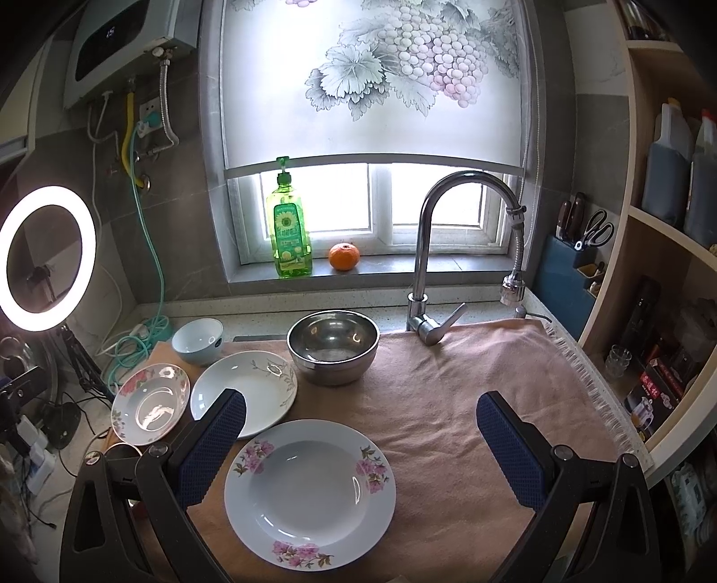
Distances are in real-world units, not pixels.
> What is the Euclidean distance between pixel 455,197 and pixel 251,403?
About 74.4cm.
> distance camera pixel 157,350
The camera is 48.7cm from pixel 157,350.
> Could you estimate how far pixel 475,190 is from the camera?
The depth is 72.6cm.
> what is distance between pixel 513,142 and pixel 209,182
About 75.1cm apart.
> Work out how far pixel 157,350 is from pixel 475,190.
roughly 94.1cm
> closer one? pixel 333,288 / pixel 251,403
Pixel 251,403 is in front.
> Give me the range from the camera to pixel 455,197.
Roughly 73.8cm from the viewpoint.
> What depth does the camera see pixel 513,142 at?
Close to 53.8cm.
